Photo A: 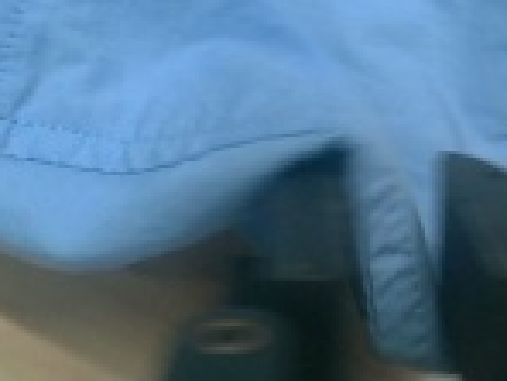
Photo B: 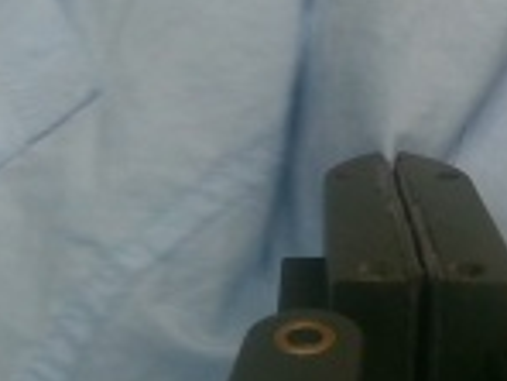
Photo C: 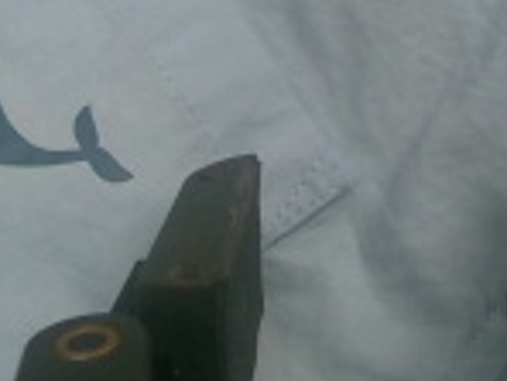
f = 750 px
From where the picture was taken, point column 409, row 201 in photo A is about 3.8 inches away.
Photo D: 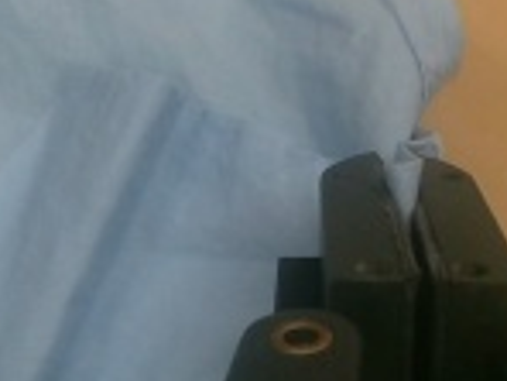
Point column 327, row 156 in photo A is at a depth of 4.0 inches.
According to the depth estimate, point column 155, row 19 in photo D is 6.5 inches from the camera.
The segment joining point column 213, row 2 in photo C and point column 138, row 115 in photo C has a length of 0.9 inches.
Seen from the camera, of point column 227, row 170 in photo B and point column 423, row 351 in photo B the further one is point column 227, row 170 in photo B.
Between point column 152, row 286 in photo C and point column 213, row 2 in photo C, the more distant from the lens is point column 213, row 2 in photo C.
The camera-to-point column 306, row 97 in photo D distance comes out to 6.0 inches.
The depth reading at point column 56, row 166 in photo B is 6.4 inches.
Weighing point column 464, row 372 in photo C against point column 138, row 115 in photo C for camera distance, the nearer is point column 464, row 372 in photo C.
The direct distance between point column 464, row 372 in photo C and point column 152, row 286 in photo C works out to 1.7 inches.
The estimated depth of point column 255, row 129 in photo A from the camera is 4.1 inches.
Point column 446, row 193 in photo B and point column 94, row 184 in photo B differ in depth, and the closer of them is point column 446, row 193 in photo B.
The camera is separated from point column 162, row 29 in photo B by 6.7 inches.
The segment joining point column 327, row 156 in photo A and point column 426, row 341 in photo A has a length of 1.1 inches.
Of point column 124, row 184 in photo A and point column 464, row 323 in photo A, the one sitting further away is point column 124, row 184 in photo A.
